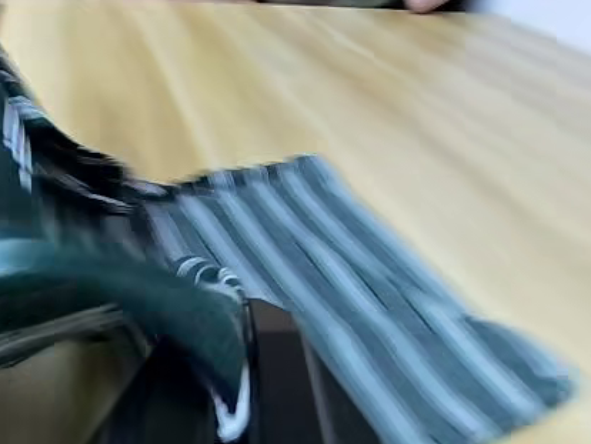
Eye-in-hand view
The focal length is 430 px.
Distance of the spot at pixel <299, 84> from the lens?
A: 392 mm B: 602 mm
B
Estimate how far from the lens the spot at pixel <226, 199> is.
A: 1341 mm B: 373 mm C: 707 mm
B
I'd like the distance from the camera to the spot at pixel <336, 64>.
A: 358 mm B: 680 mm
B
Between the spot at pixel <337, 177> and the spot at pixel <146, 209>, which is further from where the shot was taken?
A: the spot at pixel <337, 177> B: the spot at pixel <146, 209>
A
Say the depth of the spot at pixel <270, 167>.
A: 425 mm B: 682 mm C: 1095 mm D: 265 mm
A
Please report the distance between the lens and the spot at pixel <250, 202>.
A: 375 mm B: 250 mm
A
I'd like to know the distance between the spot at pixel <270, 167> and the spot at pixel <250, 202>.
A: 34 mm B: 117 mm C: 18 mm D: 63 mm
D
